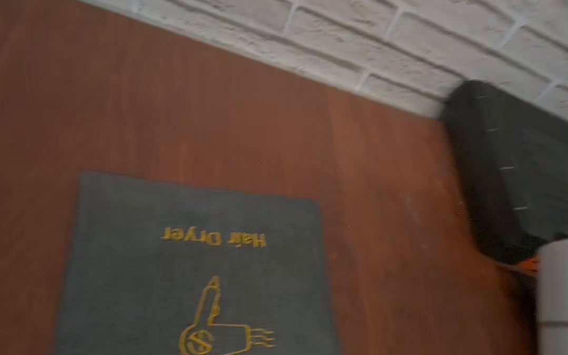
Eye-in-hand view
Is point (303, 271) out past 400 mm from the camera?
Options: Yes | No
No
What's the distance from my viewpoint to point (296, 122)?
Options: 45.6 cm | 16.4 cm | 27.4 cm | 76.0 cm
45.6 cm
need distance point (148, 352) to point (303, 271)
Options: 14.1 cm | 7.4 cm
14.1 cm
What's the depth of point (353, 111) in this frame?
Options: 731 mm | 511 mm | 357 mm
511 mm
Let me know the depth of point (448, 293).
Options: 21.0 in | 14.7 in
14.7 in
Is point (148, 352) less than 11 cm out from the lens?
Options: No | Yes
No
